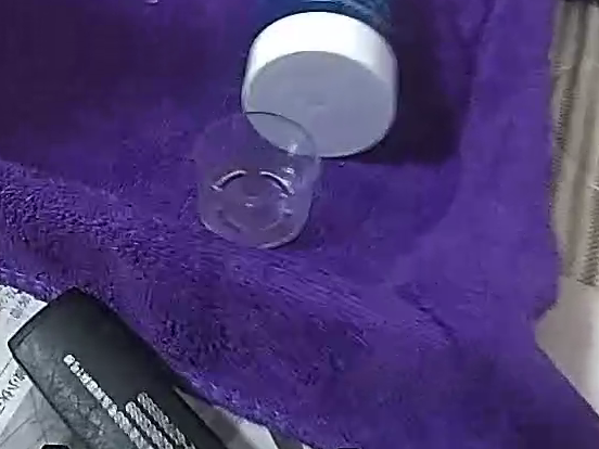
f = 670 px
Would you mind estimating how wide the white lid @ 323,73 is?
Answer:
~1.5 in
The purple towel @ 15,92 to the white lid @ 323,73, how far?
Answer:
~3.5 in
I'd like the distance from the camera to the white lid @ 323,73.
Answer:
~5.5 in
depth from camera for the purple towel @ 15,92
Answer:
~7.0 in
